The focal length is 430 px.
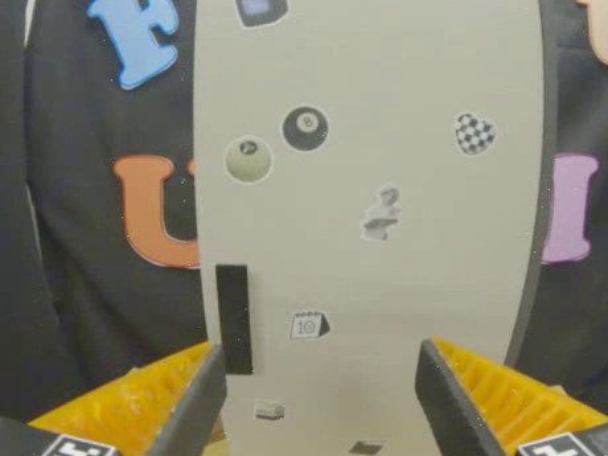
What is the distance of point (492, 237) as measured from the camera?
1.321 ft

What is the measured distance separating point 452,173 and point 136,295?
91.2 cm

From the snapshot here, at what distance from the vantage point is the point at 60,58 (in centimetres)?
92.3

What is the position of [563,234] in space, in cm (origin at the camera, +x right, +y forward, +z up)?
(63.1, 92.3, -3.1)

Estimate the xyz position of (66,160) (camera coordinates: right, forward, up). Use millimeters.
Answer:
(-599, 965, 183)

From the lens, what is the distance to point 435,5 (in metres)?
0.334

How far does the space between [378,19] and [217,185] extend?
22.2 centimetres

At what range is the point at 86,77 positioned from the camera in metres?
0.957

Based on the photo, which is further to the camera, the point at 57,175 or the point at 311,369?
the point at 57,175

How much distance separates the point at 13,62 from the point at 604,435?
1.284 meters

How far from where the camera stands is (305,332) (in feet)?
1.372

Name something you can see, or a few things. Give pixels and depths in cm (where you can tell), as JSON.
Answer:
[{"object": "dark vertical handle", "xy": [233, 319]}, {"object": "shoe cabinet door", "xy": [402, 97], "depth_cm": 35.7}]

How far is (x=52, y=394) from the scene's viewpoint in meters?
1.017

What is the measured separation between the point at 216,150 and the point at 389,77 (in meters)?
0.168

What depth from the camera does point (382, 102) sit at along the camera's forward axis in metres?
0.358

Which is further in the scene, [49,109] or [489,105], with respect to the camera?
[49,109]

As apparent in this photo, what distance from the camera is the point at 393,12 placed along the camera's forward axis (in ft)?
1.094
